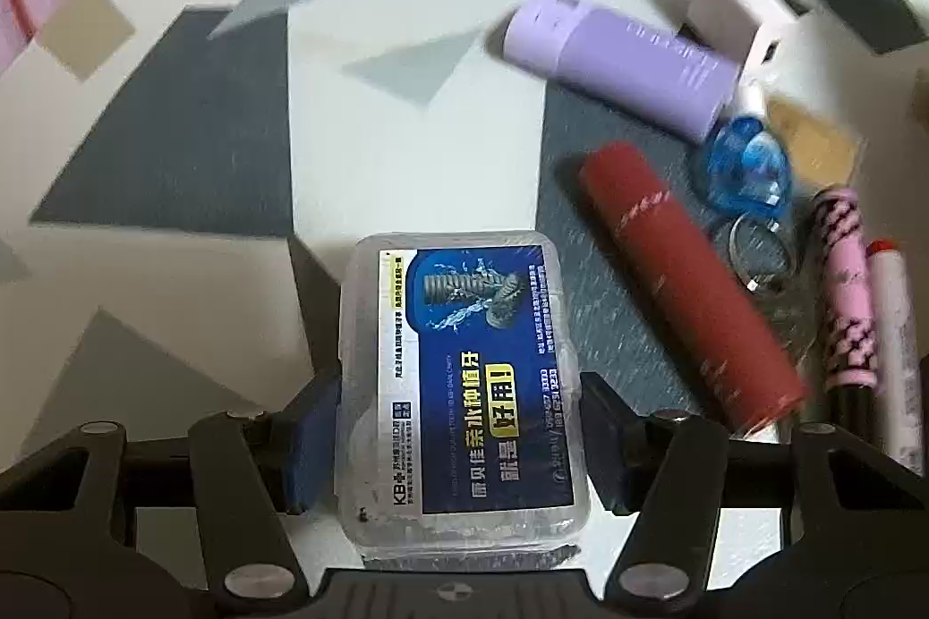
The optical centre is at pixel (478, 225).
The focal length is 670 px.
Input: I need the 3D location of the blue label in the camera's coordinate frame (x right, y down, z forward). What is it in cm?
Output: (0.4, 1.7, 14.3)
Input: Relative to the camera, where is the lilac tube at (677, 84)? Axes are x right, y down, z forward; units are cm.
Output: (8.1, -5.2, 23.4)
